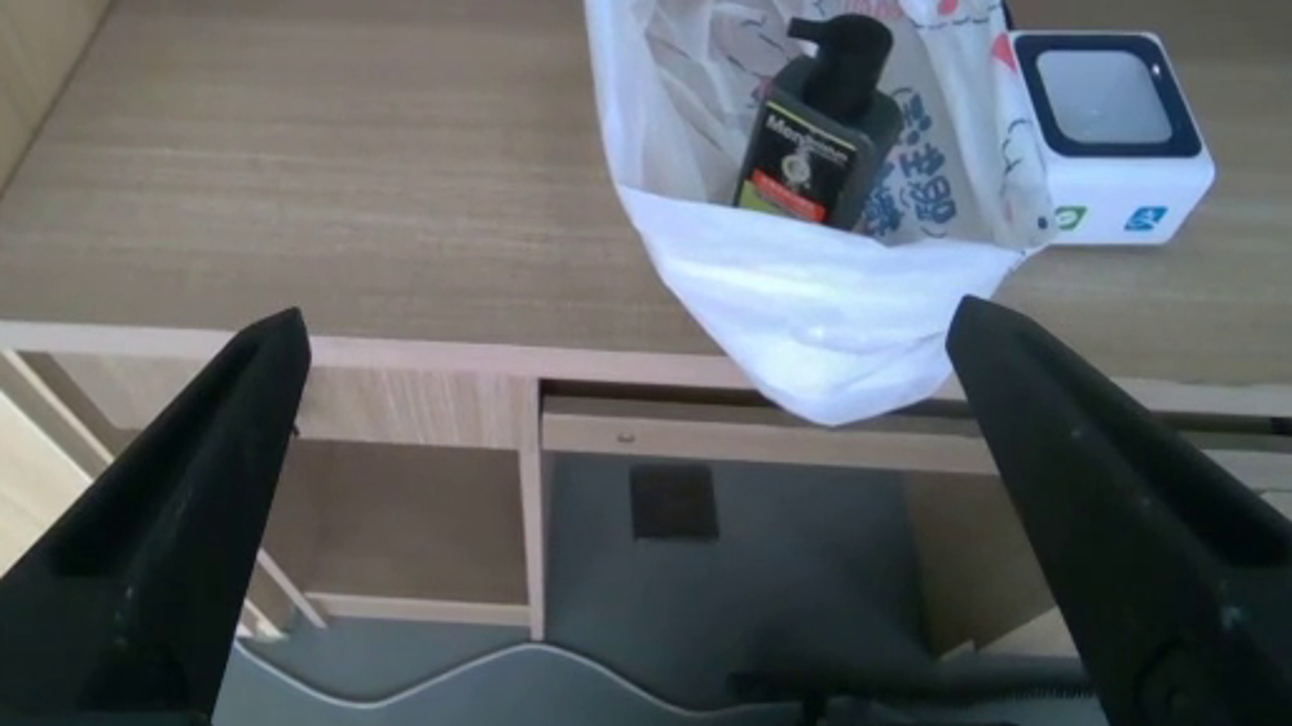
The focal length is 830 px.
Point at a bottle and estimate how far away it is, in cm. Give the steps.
Pixel: (825, 134)
Edge pixels: (763, 98), (894, 141)
Size in pixels = √((894 − 763)² + (141 − 98)²) = 138 px
True size ≈ 6.4 cm
Distance = focal length × true size ÷ size in pixels = 830 × 6.4 ÷ 138 = 38.5 cm
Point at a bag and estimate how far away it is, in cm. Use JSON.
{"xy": [825, 302], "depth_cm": 35.8}
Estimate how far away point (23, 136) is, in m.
0.494
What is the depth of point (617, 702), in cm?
100.4
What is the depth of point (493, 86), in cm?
53.6
